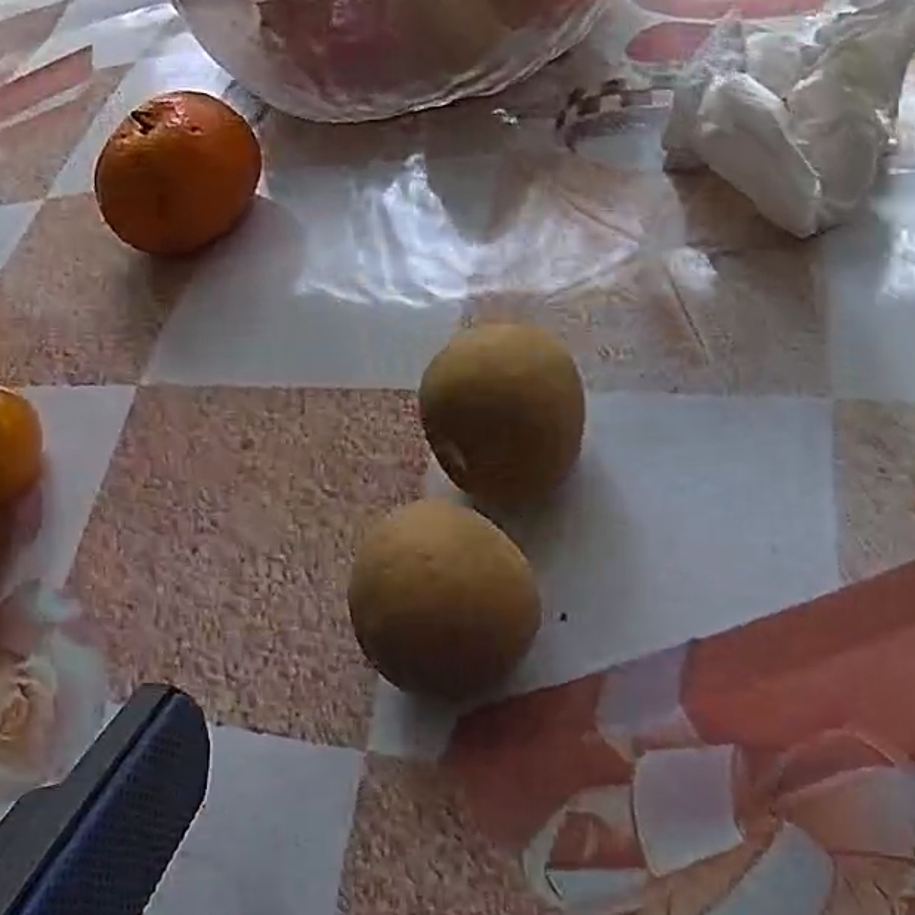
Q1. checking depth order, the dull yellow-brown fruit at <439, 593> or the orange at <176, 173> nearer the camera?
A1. the dull yellow-brown fruit

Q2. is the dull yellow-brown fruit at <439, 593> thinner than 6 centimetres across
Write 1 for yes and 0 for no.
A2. 1

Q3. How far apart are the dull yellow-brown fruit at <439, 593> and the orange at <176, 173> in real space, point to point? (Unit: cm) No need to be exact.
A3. about 11 centimetres

